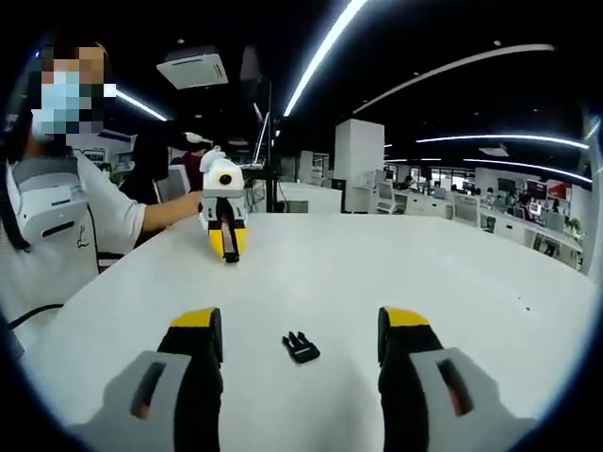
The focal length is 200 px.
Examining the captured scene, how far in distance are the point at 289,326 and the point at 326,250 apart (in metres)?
0.21

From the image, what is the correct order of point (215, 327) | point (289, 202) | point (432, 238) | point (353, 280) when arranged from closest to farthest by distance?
point (215, 327)
point (353, 280)
point (432, 238)
point (289, 202)

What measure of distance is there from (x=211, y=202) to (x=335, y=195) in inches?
78.77

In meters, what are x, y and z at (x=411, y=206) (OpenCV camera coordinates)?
(1.710, -0.278, 2.743)

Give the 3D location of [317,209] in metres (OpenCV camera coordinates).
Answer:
(0.179, -0.170, 2.239)

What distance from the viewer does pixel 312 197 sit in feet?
7.26

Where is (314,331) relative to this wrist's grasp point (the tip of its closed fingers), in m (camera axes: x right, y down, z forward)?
(0.000, 0.040, 0.031)

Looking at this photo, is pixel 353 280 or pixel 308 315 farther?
pixel 353 280

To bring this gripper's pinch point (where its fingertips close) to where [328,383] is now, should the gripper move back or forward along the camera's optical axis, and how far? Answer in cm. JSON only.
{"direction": "back", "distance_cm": 2.4}

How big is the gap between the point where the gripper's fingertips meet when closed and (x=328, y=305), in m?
0.08

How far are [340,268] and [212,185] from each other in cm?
26.2

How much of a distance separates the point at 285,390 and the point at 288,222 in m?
0.49

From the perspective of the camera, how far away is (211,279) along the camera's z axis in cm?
23.7

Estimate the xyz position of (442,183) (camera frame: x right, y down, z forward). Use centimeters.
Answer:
(383.6, -112.7, 432.0)

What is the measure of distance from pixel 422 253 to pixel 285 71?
11.806ft

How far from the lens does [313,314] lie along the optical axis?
183 millimetres

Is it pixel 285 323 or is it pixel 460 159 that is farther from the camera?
pixel 460 159

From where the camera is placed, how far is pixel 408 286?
9.03 inches

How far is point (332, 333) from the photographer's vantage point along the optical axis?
156 mm

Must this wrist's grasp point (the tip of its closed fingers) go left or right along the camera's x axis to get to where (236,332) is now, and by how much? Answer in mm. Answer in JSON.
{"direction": "left", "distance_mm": 69}

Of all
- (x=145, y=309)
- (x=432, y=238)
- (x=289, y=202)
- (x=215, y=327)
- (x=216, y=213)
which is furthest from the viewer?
(x=289, y=202)

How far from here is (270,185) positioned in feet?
3.48

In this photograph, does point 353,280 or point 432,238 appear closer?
point 353,280

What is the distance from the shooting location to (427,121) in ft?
12.01

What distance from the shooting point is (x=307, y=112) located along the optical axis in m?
4.64

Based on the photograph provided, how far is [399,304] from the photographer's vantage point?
0.635ft

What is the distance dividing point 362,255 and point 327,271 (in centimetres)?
9.5
